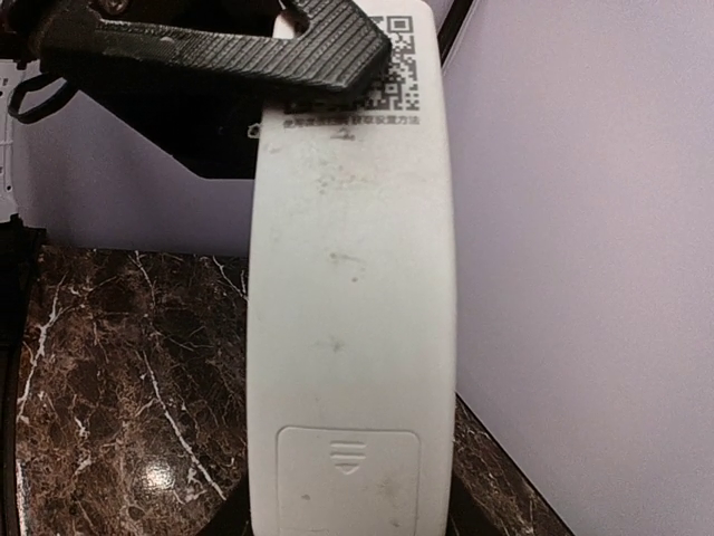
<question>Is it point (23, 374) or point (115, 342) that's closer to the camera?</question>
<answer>point (23, 374)</answer>
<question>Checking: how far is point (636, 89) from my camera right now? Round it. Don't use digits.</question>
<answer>forty-six centimetres</answer>
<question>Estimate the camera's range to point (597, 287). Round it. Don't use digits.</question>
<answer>fifty-two centimetres</answer>
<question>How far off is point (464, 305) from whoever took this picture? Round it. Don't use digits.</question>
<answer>seventy-three centimetres</answer>
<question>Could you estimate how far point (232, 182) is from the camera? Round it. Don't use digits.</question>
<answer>seventy-three centimetres</answer>
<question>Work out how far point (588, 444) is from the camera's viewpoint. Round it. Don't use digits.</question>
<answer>fifty centimetres</answer>
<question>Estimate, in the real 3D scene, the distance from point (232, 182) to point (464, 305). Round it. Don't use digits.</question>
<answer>fifty-two centimetres</answer>
